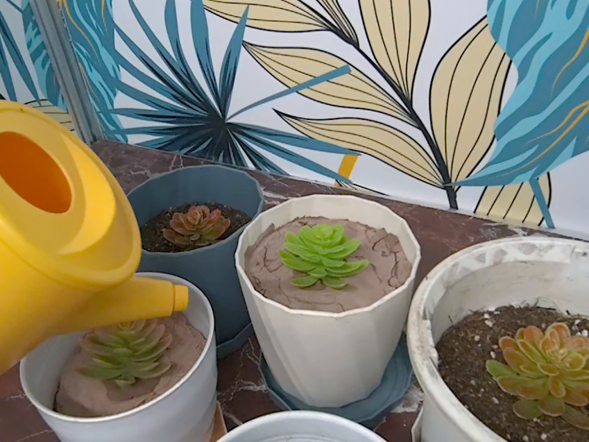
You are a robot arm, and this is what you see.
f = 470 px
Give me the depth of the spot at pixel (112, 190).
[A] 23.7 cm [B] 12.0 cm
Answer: A
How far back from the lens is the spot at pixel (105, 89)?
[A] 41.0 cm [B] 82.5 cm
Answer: B
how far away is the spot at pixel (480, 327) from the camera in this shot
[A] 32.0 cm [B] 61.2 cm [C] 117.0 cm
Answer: A
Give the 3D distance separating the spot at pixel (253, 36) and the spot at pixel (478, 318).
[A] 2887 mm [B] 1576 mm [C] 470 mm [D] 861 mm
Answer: C
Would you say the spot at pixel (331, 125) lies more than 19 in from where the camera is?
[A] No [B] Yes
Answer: B
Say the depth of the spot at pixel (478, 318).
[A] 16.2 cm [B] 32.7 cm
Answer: B
